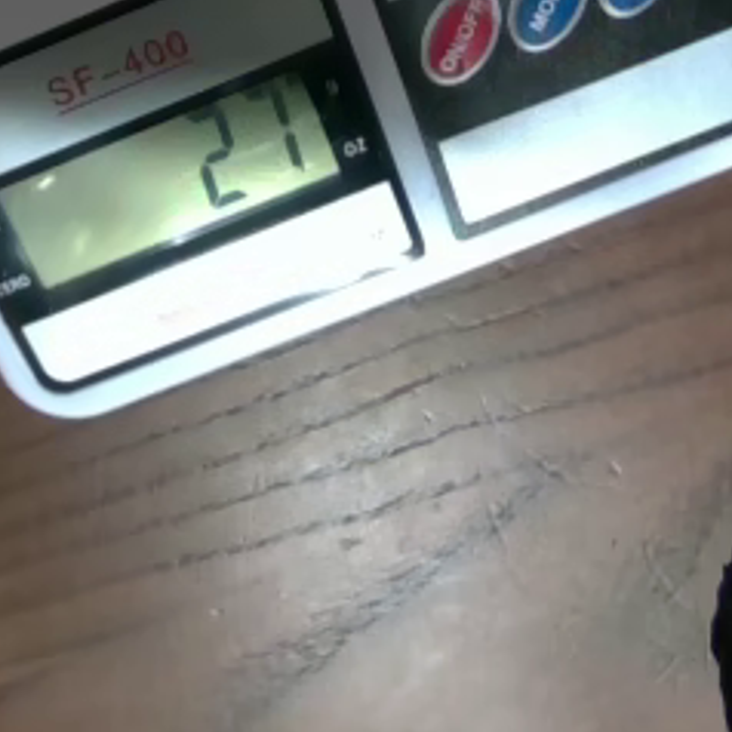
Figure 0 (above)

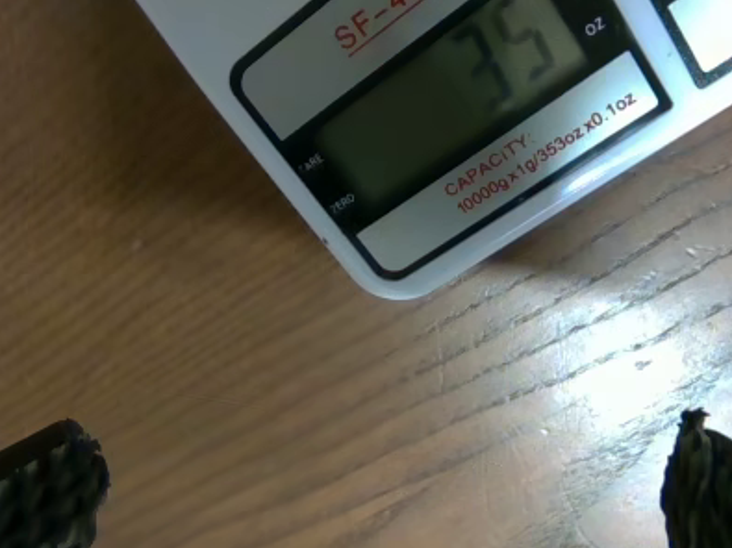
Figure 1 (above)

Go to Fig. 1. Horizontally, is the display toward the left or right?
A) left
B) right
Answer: B
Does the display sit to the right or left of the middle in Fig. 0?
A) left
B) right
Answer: A
